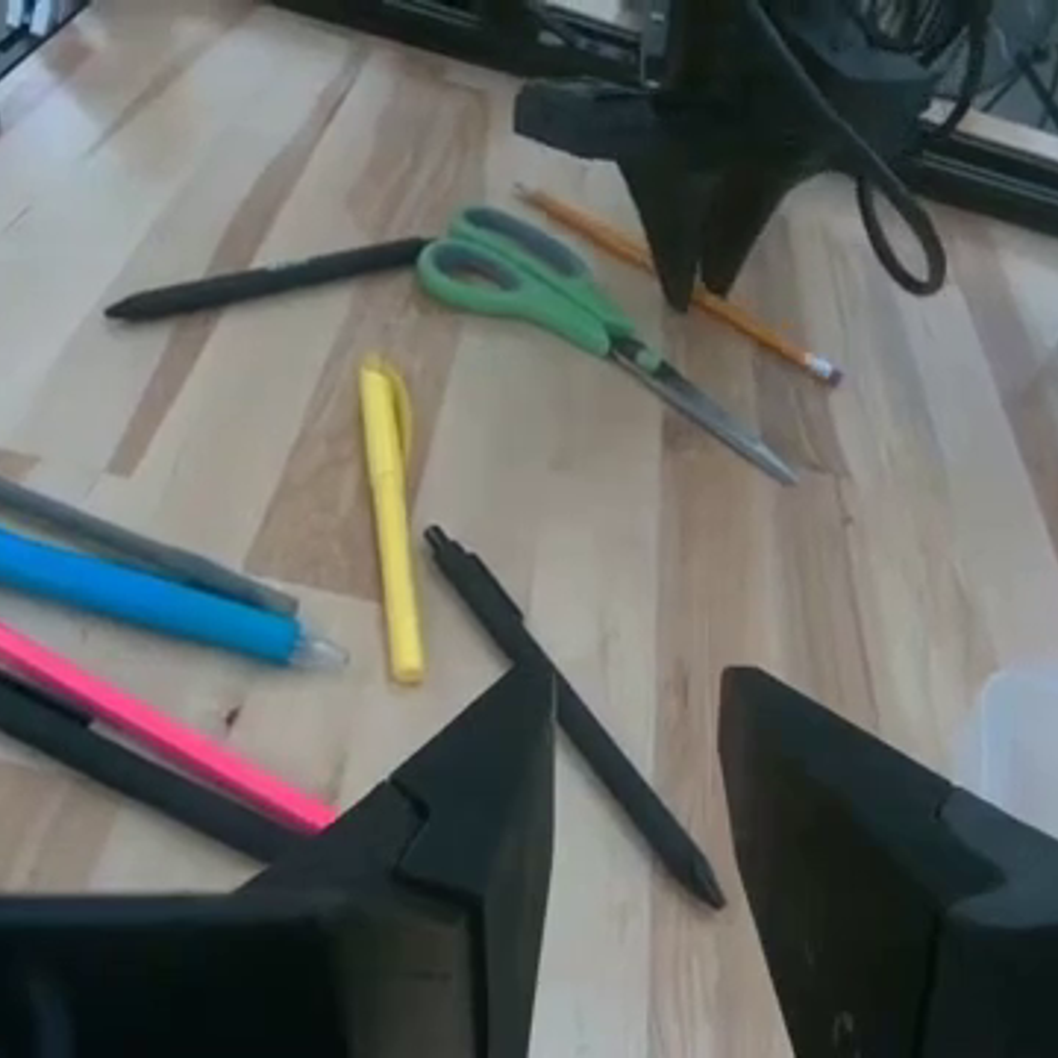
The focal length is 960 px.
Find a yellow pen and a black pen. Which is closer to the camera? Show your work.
Yellow pen: pixel (380, 383), depth: about 35.0 cm
Black pen: pixel (465, 571), depth: about 30.6 cm
Depths: 30.6 < 35.0
Closer: black pen
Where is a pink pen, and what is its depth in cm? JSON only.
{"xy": [171, 739], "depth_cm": 24.7}
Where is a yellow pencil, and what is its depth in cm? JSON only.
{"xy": [556, 207], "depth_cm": 48.0}
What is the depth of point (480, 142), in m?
0.508
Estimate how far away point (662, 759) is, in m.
0.287
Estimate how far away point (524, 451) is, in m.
0.359
